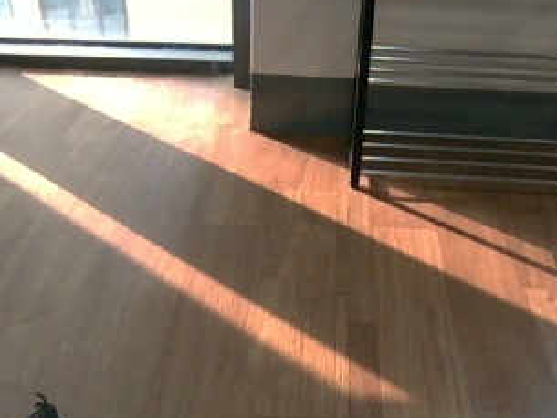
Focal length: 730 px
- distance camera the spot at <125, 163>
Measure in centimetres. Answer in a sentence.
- In this image, the depth of the spot at <125, 163> is roughly 132.7 centimeters.
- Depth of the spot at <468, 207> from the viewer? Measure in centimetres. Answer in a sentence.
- Along the camera's viewing axis, the spot at <468, 207> is 120.0 centimeters out.
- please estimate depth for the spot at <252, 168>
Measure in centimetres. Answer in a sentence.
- The spot at <252, 168> is at a depth of 131.1 centimeters.
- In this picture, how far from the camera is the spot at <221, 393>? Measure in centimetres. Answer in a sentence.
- The z-distance from the camera to the spot at <221, 393> is 80.5 centimeters.
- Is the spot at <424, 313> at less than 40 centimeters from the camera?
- no
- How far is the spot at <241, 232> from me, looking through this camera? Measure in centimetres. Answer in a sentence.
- Measured from the camera, the spot at <241, 232> is 111.3 centimeters away.
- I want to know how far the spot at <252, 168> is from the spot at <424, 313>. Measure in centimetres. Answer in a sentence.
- The straight-line distance between the spot at <252, 168> and the spot at <424, 313> is 48.5 centimeters.
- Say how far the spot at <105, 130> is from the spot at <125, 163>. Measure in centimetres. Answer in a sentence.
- Taking depth into account, the spot at <105, 130> and the spot at <125, 163> are 16.6 centimeters apart.
